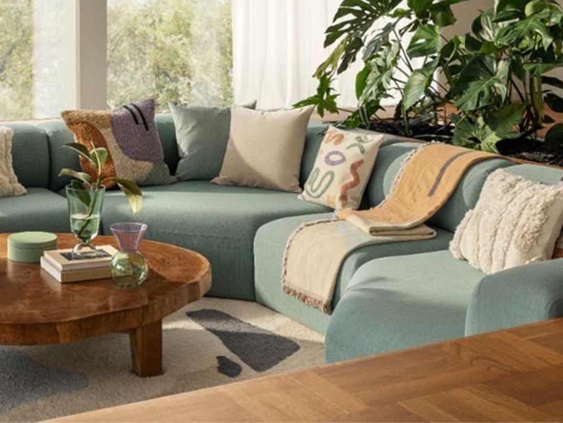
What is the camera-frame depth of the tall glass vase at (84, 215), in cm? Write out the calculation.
Opposite edges: (80, 184), (80, 257)
Physical span across the line of sight: about 25.2 cm
Apparent span = 257 - 184 = 73 px
Focal length: about 970 px
Distance from the camera = focal length * physical span / apparent span = 970 * 25.2 / 73 = 334.8 cm
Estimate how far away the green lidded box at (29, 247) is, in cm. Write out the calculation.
Opposite edges: (7, 247), (56, 247)
Physical span across the line of sight: about 17.4 cm
Apparent span = 56 - 7 = 49 px
Distance from the camera = focal length * physical span / apparent span = 970 * 17.4 / 49 = 344.4 cm
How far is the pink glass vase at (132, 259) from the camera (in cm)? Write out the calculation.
Opposite edges: (130, 222), (130, 287)
Physical span across the line of sight: about 21.0 cm
Apparent span = 287 - 222 = 65 px
Distance from the camera = focal length * physical span / apparent span = 970 * 21.0 / 65 = 313.4 cm
